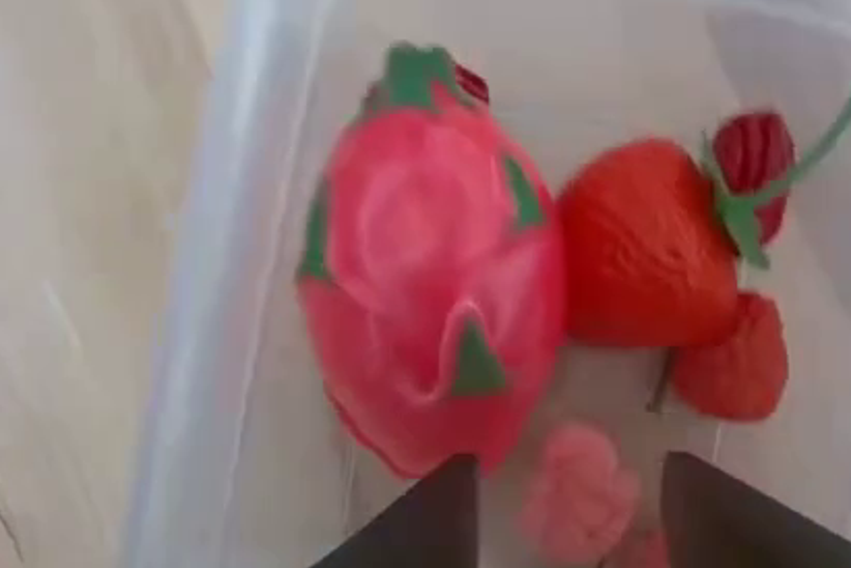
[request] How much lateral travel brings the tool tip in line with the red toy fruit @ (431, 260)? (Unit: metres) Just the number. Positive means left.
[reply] 0.023
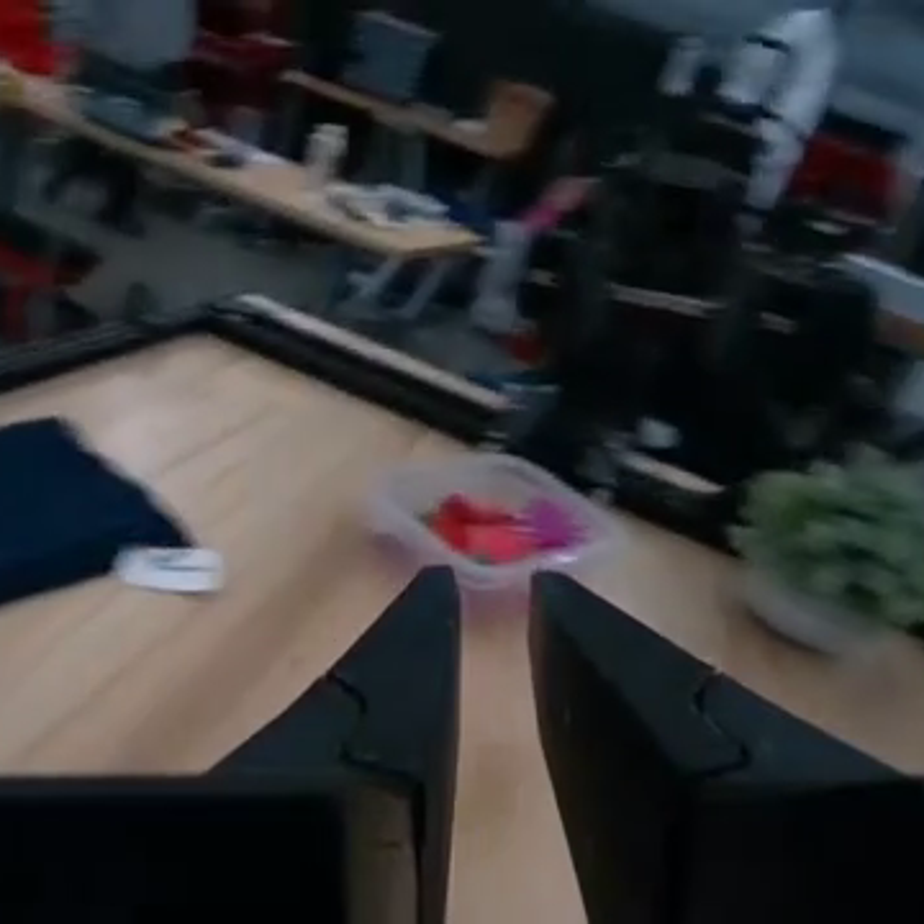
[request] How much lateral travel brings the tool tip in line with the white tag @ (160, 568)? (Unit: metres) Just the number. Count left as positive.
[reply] 0.155
